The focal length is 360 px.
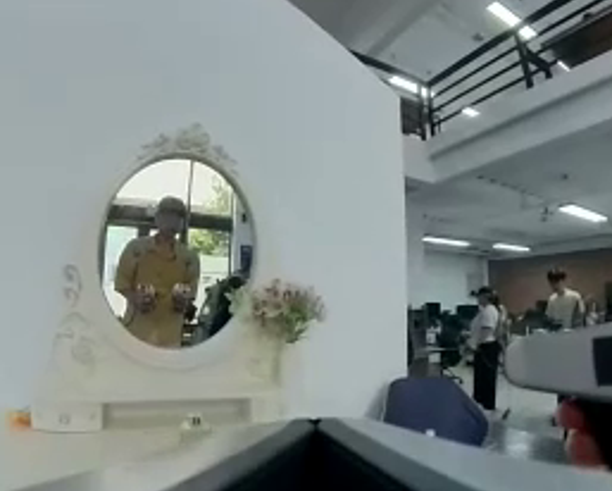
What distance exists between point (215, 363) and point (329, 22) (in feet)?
17.566

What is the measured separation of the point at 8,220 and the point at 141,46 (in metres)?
0.670

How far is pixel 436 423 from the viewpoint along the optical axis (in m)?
1.167

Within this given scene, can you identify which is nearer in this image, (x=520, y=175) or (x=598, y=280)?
(x=520, y=175)

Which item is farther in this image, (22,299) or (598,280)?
(598,280)

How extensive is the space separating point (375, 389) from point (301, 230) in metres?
0.657

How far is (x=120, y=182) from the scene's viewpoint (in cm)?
93.8

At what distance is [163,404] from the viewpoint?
90.1 cm

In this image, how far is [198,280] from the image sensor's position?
1.032 meters

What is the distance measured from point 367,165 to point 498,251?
472.0 centimetres

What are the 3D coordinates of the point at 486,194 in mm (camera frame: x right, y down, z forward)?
(2150, -597, 3991)

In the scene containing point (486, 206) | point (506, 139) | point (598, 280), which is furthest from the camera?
point (598, 280)

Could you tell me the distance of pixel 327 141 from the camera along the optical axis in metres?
1.294

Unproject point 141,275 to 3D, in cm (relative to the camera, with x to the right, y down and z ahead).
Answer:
(-46.3, 8.6, 96.0)

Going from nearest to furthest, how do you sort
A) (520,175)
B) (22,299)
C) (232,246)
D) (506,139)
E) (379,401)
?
(22,299)
(232,246)
(379,401)
(506,139)
(520,175)

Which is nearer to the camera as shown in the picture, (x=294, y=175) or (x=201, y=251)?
(x=201, y=251)

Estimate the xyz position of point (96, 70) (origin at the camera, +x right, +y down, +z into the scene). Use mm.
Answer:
(-641, -533, 936)

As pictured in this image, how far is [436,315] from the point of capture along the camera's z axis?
4.644 metres

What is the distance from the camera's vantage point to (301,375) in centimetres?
104.8

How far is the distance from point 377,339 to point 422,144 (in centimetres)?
265.4

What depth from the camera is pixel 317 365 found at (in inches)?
46.24

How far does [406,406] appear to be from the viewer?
1.190 meters

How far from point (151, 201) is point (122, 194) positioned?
0.085 metres
